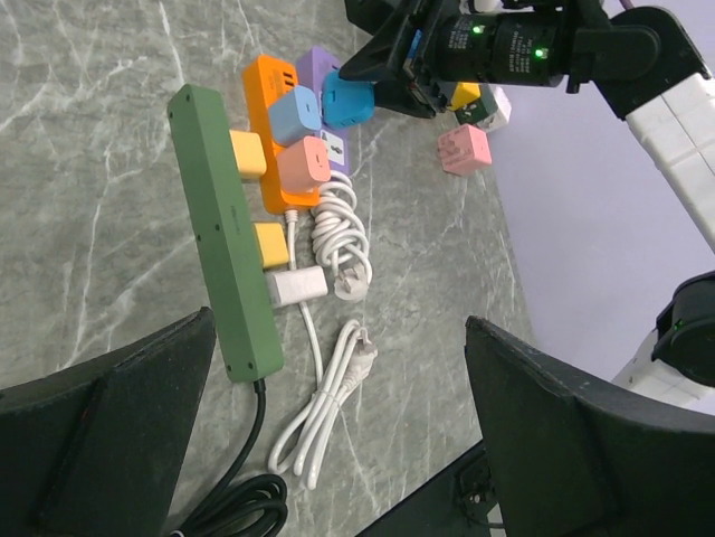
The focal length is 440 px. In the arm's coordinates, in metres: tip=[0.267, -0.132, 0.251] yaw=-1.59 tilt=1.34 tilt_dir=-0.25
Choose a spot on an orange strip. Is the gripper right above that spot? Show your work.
Orange strip: pixel (266, 134)
Spot straight below the gripper: (110, 378)
Error right in the picture ≈ 0.083 m
Error up in the picture ≈ 0.240 m
Picture right, in the arm's axes = (cos(yaw), sin(yaw)) = (cos(-1.59), sin(-1.59)) = (-0.019, -1.000)
Picture up, in the arm's axes = (-sin(yaw), cos(yaw)) = (1.000, -0.019)
Move = error right · picture right + error up · picture up = 0.083 · (-0.019, -1.000) + 0.240 · (1.000, -0.019) = (0.238, -0.088) m
Goal = tip + move = (0.267, -0.132) + (0.238, -0.088) = (0.505, -0.220) m
Distance to move = √(0.238² + (-0.088)²) = 0.254 m
Lined up (within 0.02 m)? 0.254 ≥ 0.02, so no
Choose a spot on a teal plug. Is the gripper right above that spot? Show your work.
Teal plug: pixel (349, 101)
Spot straight below the gripper: (110, 378)
Error right in the picture ≈ 0.151 m
Error up in the picture ≈ 0.297 m
Picture right, in the arm's axes = (cos(yaw), sin(yaw)) = (cos(-1.59), sin(-1.59)) = (-0.019, -1.000)
Picture up, in the arm's axes = (-sin(yaw), cos(yaw)) = (1.000, -0.019)
Move = error right · picture right + error up · picture up = 0.151 · (-0.019, -1.000) + 0.297 · (1.000, -0.019) = (0.294, -0.157) m
Goal = tip + move = (0.267, -0.132) + (0.294, -0.157) = (0.561, -0.289) m
Distance to move = √(0.294² + (-0.157)²) = 0.333 m
Lined up (within 0.02 m)? 0.333 ≥ 0.02, so no
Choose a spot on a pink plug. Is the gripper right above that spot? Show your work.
Pink plug: pixel (304, 167)
Spot straight below the gripper: (110, 378)
Error right in the picture ≈ 0.102 m
Error up in the picture ≈ 0.192 m
Picture right, in the arm's axes = (cos(yaw), sin(yaw)) = (cos(-1.59), sin(-1.59)) = (-0.019, -1.000)
Picture up, in the arm's axes = (-sin(yaw), cos(yaw)) = (1.000, -0.019)
Move = error right · picture right + error up · picture up = 0.102 · (-0.019, -1.000) + 0.192 · (1.000, -0.019) = (0.190, -0.106) m
Goal = tip + move = (0.267, -0.132) + (0.190, -0.106) = (0.457, -0.238) m
Distance to move = √(0.190² + (-0.106)²) = 0.218 m
Lined up (within 0.02 m)? 0.218 ≥ 0.02, so no
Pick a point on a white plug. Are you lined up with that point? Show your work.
White plug: pixel (296, 286)
Spot straight below the gripper: (110, 378)
Error right in the picture ≈ 0.114 m
Error up in the picture ≈ 0.084 m
Picture right, in the arm's axes = (cos(yaw), sin(yaw)) = (cos(-1.59), sin(-1.59)) = (-0.019, -1.000)
Picture up, in the arm's axes = (-sin(yaw), cos(yaw)) = (1.000, -0.019)
Move = error right · picture right + error up · picture up = 0.114 · (-0.019, -1.000) + 0.084 · (1.000, -0.019) = (0.082, -0.116) m
Goal = tip + move = (0.267, -0.132) + (0.082, -0.116) = (0.349, -0.248) m
Distance to move = √(0.082² + (-0.116)²) = 0.142 m
Lined up (within 0.02 m)? 0.142 ≥ 0.02, so no
